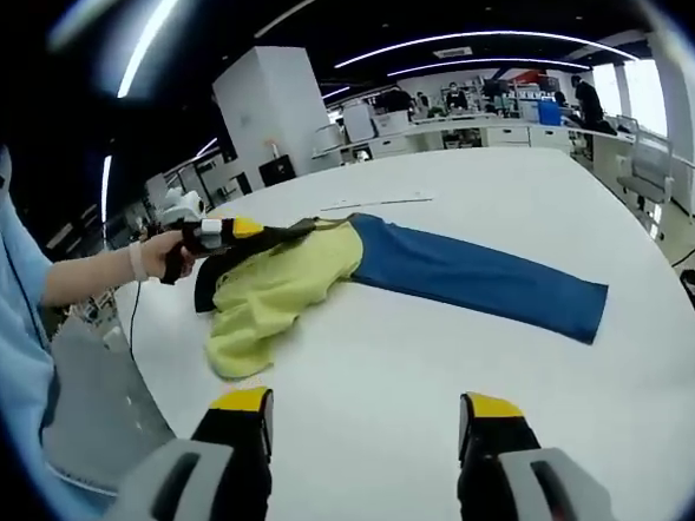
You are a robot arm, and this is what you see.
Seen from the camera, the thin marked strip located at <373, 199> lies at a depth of 23 inches.
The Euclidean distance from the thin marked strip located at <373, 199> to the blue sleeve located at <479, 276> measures 15 inches.
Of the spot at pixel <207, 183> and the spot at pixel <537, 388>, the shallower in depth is the spot at pixel <537, 388>.
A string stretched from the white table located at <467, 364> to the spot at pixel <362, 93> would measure 272 inches.
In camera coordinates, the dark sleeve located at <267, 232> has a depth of 15 inches.
